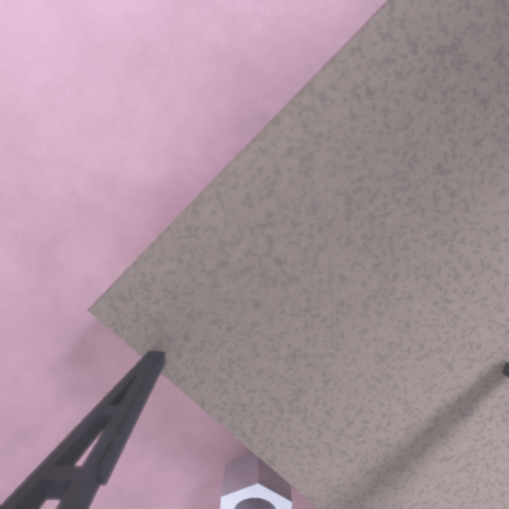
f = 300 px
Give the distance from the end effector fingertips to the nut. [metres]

The nut is 0.081 m away.

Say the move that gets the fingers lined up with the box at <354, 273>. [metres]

0.005 m right and 0.029 m up, then it's aligned.

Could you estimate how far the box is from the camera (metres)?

The box sits about 0.091 m away.

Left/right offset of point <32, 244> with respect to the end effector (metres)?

0.120 m left or so.

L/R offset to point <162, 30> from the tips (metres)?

About 0.059 m left, I think.

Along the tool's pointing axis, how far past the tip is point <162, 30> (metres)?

Estimated 0.040 m.

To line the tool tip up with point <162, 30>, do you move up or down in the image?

Up.

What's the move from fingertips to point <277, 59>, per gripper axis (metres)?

Travel 0.018 m left, 0.098 m up and 0.039 m forward.

